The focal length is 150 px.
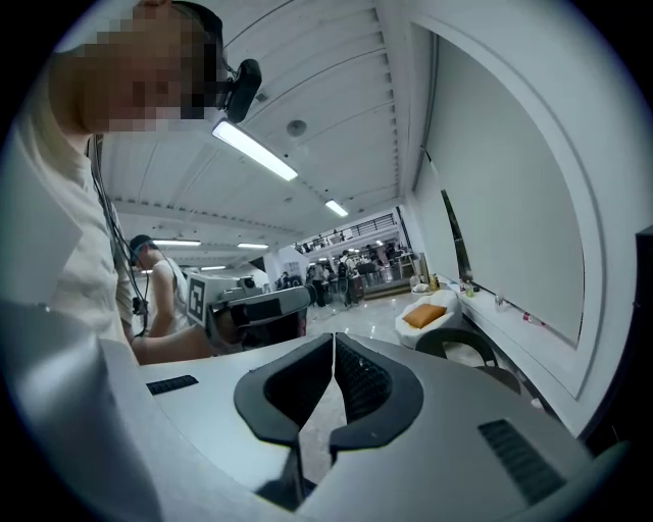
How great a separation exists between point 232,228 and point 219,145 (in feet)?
8.569

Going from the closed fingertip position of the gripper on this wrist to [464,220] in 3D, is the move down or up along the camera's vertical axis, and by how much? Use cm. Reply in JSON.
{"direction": "up", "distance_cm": 47.5}

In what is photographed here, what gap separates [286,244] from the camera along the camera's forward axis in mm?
4821

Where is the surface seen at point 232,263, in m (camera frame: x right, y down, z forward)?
(-3.455, 0.132, 4.666)

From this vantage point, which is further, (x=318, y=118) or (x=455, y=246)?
(x=455, y=246)

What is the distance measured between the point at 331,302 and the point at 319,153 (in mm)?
4104

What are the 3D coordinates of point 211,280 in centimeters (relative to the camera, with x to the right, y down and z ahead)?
(-15.9, 2.8, 16.8)

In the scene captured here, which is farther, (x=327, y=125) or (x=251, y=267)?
(x=251, y=267)

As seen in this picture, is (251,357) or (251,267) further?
(251,267)

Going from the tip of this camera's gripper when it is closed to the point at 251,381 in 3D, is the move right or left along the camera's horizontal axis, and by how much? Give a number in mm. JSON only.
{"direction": "left", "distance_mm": 32}

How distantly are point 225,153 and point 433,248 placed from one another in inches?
149.57

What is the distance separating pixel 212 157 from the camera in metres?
1.449

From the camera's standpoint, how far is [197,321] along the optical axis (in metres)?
0.163

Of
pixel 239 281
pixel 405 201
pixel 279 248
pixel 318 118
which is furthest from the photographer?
pixel 279 248

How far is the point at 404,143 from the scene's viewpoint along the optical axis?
188.1 cm

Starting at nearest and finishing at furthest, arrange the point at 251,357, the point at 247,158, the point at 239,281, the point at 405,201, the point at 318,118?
the point at 251,357 < the point at 239,281 < the point at 318,118 < the point at 247,158 < the point at 405,201

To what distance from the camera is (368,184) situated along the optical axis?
10.670 feet

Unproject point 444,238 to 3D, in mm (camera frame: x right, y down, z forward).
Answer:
(1735, -341, 2111)

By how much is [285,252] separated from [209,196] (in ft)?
9.461

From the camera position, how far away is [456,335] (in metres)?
0.666

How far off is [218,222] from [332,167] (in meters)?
2.707

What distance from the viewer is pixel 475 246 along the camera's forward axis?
4.008 feet

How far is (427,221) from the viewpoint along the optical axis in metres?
2.858

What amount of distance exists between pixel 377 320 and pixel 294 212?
3.169 m

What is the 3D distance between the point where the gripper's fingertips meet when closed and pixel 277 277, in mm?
4867

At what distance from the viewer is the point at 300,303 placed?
162 millimetres

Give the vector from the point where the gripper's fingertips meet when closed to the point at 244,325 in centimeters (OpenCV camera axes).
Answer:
(-10.1, 2.7, 5.6)
